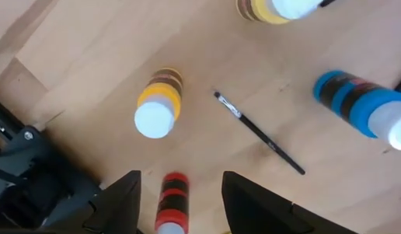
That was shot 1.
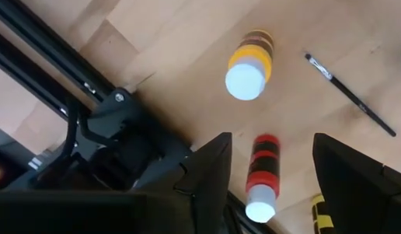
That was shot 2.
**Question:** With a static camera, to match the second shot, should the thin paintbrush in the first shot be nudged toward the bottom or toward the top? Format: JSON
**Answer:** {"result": "toward the top"}

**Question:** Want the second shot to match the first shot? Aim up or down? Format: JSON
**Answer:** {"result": "up"}

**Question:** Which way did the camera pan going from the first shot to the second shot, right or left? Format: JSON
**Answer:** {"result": "left"}

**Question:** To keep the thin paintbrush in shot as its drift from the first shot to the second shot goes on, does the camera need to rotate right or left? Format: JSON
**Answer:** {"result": "right"}

